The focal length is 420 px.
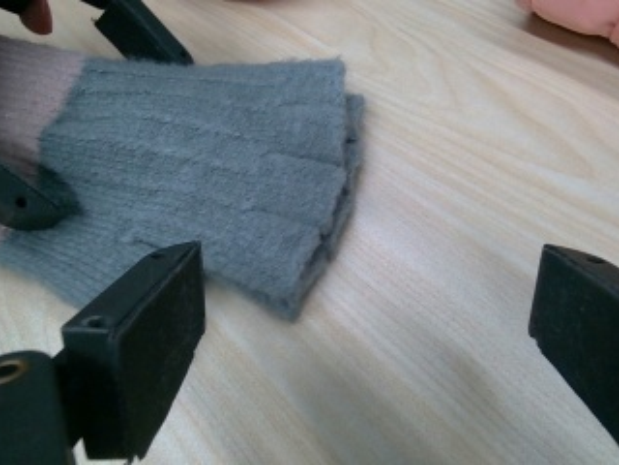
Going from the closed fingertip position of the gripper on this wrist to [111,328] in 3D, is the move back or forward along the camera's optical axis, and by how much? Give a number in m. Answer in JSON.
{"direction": "back", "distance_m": 0.051}

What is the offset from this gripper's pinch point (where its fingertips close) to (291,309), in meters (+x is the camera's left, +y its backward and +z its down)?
(0.019, -0.026, 0.018)

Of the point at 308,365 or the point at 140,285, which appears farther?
the point at 308,365

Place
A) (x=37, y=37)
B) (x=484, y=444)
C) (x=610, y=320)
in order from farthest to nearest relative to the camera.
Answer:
(x=37, y=37)
(x=484, y=444)
(x=610, y=320)

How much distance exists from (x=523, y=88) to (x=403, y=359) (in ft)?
0.418

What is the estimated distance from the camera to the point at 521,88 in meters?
0.175

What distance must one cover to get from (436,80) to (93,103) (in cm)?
14.3

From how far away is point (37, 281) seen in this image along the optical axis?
0.155 metres

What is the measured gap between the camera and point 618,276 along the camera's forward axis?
7.3 cm

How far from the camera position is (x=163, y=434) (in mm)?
124

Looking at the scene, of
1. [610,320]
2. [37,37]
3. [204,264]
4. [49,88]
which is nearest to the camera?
[610,320]

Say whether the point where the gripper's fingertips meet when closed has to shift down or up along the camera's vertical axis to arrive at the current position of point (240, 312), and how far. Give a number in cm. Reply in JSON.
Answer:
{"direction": "down", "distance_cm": 2.0}

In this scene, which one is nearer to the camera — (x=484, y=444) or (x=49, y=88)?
(x=484, y=444)

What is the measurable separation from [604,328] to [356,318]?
7.3 cm

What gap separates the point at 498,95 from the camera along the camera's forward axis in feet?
0.570

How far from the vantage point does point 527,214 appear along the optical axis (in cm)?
14.5

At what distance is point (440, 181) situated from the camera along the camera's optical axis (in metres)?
0.156

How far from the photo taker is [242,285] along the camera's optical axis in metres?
0.142

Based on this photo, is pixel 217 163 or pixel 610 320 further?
pixel 217 163

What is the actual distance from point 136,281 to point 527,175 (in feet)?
0.458

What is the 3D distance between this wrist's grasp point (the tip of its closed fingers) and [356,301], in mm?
30

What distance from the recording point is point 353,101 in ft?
0.575

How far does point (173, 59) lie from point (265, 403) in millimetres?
137

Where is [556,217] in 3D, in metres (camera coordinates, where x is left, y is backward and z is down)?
(-0.086, -0.143, -0.005)

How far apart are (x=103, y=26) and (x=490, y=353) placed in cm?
18.9

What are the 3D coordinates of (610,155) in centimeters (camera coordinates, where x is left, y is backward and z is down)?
(-11.4, -15.3, -2.9)

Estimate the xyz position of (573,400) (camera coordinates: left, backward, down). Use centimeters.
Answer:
(-7.4, -11.5, 4.7)
